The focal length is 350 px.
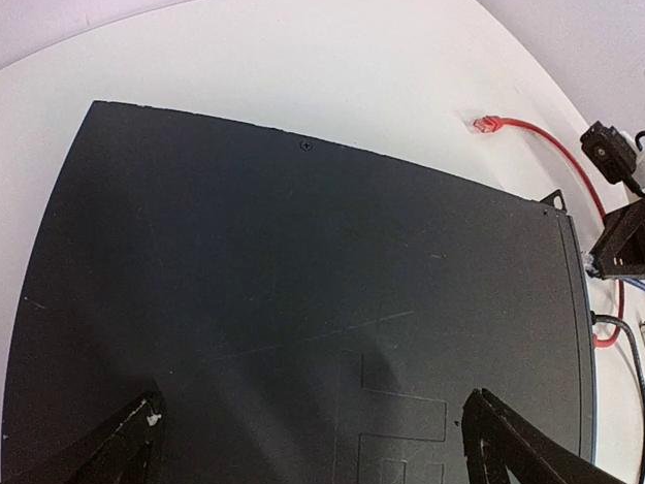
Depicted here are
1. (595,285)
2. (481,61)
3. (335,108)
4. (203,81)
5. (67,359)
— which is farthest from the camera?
(481,61)

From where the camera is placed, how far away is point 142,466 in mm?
77

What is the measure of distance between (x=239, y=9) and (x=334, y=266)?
0.231 metres

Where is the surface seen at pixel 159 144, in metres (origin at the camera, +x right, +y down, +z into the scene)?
(-0.071, -0.042, 0.138)

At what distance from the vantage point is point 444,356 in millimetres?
138

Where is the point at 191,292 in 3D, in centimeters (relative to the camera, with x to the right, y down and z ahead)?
(-4.8, 1.9, 12.1)

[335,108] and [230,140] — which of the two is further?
[335,108]

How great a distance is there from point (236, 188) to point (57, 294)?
0.277 ft

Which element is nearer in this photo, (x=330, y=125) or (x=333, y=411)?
(x=333, y=411)

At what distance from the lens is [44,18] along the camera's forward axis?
15.4 cm

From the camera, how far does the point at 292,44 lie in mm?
236

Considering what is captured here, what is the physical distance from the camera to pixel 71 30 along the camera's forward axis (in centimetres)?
18.1

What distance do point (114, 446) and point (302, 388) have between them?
0.233 feet

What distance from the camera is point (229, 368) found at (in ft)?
0.379

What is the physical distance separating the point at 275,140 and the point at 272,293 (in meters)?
0.071

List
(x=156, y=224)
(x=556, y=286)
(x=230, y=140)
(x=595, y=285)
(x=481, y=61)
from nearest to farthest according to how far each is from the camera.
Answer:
(x=156, y=224) < (x=230, y=140) < (x=556, y=286) < (x=595, y=285) < (x=481, y=61)

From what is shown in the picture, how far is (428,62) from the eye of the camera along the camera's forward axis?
0.933 feet

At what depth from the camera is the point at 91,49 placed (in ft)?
0.599

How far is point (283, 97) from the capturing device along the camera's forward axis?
8.41 inches

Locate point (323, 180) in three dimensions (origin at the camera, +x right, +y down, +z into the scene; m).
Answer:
(0.000, -0.028, 0.156)

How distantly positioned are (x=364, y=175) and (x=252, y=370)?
0.100m

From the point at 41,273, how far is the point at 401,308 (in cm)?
14.6

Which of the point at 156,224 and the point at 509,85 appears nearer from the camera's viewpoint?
the point at 156,224
